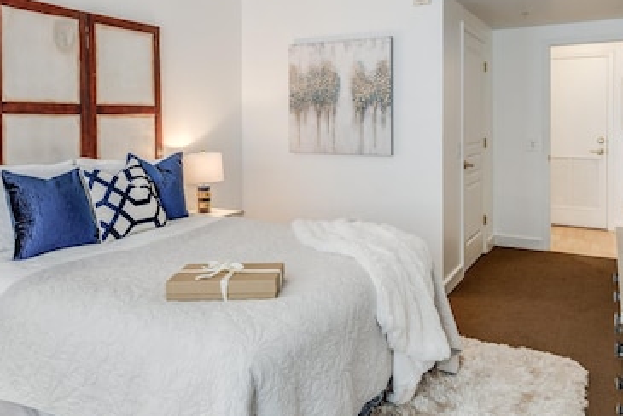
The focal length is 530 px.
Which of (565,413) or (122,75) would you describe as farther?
(122,75)

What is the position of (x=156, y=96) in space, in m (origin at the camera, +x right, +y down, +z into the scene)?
(-1.12, -0.81, 3.72)

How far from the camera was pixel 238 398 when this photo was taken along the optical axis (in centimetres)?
146

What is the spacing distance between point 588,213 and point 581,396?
4.47m

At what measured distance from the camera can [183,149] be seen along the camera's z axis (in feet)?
13.3

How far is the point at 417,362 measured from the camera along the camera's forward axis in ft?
7.64

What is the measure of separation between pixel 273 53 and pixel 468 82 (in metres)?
1.70

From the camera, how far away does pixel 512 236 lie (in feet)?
18.6

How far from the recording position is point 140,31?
140 inches

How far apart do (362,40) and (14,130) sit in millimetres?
2511

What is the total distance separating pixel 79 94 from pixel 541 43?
4341 mm

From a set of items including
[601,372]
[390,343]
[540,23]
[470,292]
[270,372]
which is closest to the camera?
[270,372]

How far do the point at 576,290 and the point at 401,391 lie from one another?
8.22 ft

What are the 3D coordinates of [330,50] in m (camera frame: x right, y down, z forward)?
(0.15, -1.28, 4.16)

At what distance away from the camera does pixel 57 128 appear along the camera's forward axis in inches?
121

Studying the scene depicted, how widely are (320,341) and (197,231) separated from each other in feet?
4.59

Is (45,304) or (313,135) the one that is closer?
(45,304)

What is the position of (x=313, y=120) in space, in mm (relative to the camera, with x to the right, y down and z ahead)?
(10, -737, 4325)

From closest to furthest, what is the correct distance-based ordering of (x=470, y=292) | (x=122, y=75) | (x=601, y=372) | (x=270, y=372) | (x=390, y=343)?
(x=270, y=372)
(x=390, y=343)
(x=601, y=372)
(x=122, y=75)
(x=470, y=292)

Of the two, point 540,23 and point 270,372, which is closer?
point 270,372

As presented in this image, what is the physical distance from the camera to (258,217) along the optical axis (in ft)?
15.5

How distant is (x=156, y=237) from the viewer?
109 inches

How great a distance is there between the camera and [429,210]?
401cm
